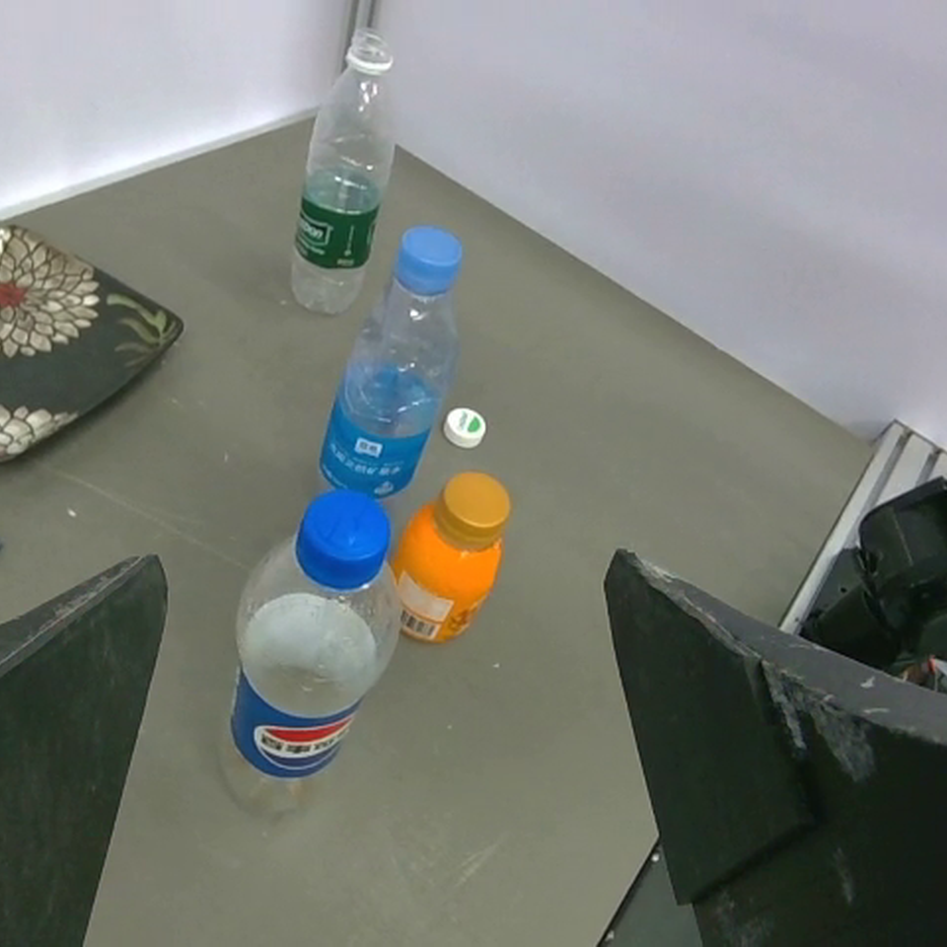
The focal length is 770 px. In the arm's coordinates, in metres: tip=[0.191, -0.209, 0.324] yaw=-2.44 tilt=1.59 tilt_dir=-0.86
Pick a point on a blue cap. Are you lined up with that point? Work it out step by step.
Blue cap: at (342, 537)
Where the gripper would land if lowered vertically: (266, 920)
Error right in the picture ≈ 0.000 m
Error up in the picture ≈ 0.064 m
Picture right, in the arm's axes = (cos(yaw), sin(yaw)) = (cos(-2.44), sin(-2.44)) = (-0.764, -0.645)
Picture up, in the arm's axes = (-sin(yaw), cos(yaw)) = (0.645, -0.764)
Move = error right · picture right + error up · picture up = 0.000 · (-0.764, -0.645) + 0.064 · (0.645, -0.764) = (0.041, -0.049) m
Goal = tip + move = (0.191, -0.209) + (0.041, -0.049) = (0.232, -0.258) m
Distance to move = √(0.041² + (-0.049)²) = 0.064 m
Lined up (within 0.02 m)? 0.064 ≥ 0.02, so no
